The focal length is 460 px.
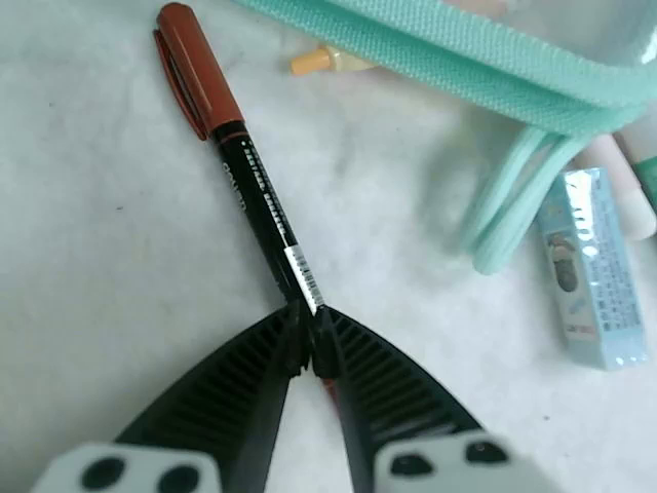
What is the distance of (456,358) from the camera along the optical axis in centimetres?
14.2

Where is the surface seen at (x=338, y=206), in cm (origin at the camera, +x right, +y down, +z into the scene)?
(0.0, -1.2, 14.2)

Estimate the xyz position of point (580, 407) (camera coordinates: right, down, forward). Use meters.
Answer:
(0.076, 0.050, 0.146)

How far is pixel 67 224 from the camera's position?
0.133 meters

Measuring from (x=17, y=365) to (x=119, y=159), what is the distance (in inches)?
2.52

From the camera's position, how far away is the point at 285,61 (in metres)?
0.147

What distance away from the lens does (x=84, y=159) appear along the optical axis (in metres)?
0.135

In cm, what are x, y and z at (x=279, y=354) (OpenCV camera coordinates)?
(-1.3, 2.5, 10.6)

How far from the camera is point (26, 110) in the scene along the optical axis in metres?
0.135

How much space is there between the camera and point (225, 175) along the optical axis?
0.464 feet

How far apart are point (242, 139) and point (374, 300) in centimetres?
6.2

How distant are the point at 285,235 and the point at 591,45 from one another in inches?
4.72

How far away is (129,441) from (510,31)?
122 millimetres

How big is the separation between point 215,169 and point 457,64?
77mm

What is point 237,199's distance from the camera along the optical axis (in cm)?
14.1

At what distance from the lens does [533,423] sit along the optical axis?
0.143 meters

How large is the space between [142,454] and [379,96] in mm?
120

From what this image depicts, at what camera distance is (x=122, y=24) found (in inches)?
5.65
